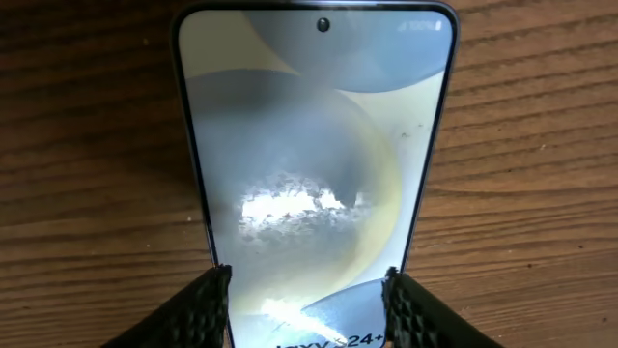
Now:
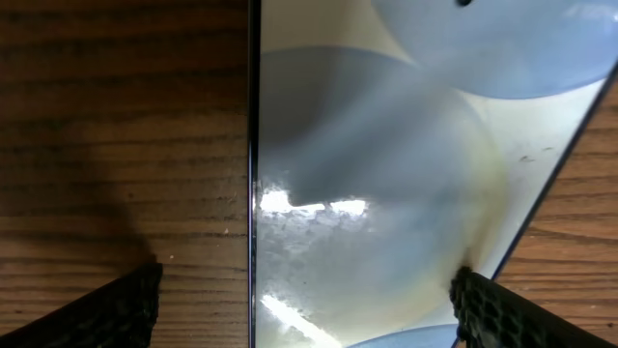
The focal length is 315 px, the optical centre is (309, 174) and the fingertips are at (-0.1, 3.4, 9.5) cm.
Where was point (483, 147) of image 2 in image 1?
[369, 129]
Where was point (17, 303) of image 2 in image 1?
[24, 299]
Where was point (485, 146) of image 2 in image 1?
[370, 129]
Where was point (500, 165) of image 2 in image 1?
[386, 142]
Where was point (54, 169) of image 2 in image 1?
[43, 183]
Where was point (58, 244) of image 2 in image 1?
[53, 244]
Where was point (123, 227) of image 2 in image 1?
[104, 225]
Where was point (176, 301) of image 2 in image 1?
[157, 283]
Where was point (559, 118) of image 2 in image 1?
[420, 102]
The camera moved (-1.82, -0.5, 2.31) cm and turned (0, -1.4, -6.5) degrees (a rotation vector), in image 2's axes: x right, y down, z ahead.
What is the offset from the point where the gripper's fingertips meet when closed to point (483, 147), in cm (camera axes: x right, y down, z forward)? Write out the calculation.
Match in image 1: (369, 129)
Lens distortion: small
Corrected for the turn = (369, 129) rotated by (0, 1.4, 6.5) degrees = (382, 136)
Shift in x = 382 - 483 = -101 px
Pixels from centre = 382 - 309 = 73 px
Depth = (focal length × move right - pixels from centre × move ahead) / shift = (315 × (-1.82) - 73 × 2.31) / (-101) = (-573.3 - 168.63) / (-101) = -741.93 / (-101) = 7.3 cm
Right of the camera = (x - centre x) × depth / focal length = (483 - 309) × 7.3 / 315 = 4.0 cm
Down from the camera = (y - centre y) × depth / focal length = (147 - 174) × 7.3 / 315 = -0.6 cm
Offset = (right, down, depth) - fingertips = (4.0, -0.6, 7.3) - (-0.1, 3.4, 9.5) = (4.1, -4.0, -2.2) cm
Is that point where the fingertips would close? no
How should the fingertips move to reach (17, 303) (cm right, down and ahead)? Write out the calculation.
Match in image 1: (24, 299)
Lens distortion: small
Corrected for the turn = (24, 299) rotated by (0, 1.4, 6.5) degrees = (26, 264)
Shift in y = 264 - 303 = -39 px
Pixels from centre = 264 - 174 = 90 px
Depth = (focal length × move down - pixels from centre × move ahead) / shift = (315 × (-0.5) - 90 × 2.31) / (-39) = (-157.5 - 207.9) / (-39) = -365.4 / (-39) = 9.4 cm
Right of the camera = (x - centre x) × depth / focal length = (17 - 309) × 9.4 / 315 = -8.7 cm
Down from the camera = (y - centre y) × depth / focal length = (303 - 174) × 9.4 / 315 = 3.8 cm
Offset = (right, down, depth) - fingertips = (-8.7, 3.8, 9.4) - (-0.1, 3.4, 9.5) = (-8.6, 0.4, -0.1) cm
Is that point where the fingertips would close? no
